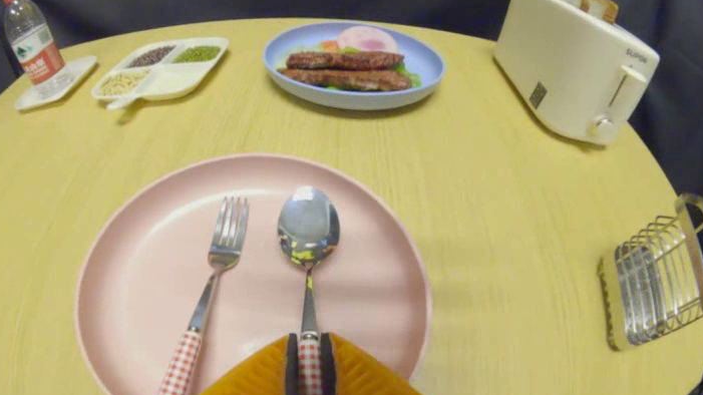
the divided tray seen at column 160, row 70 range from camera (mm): 307
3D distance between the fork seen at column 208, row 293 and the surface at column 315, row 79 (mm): 236
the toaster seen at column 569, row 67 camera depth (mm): 251
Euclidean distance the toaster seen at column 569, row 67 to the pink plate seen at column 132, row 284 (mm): 435
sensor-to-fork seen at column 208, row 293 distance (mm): 165
